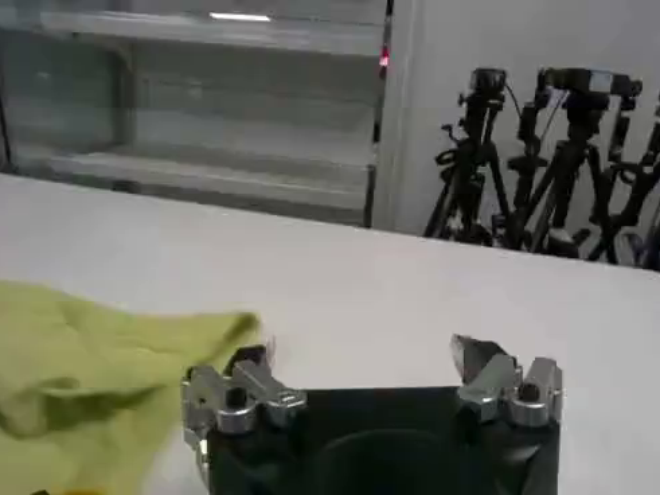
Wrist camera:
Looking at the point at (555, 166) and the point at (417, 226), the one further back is the point at (417, 226).
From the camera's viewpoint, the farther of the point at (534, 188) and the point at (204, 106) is the point at (204, 106).
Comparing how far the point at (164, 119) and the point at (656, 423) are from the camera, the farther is the point at (164, 119).
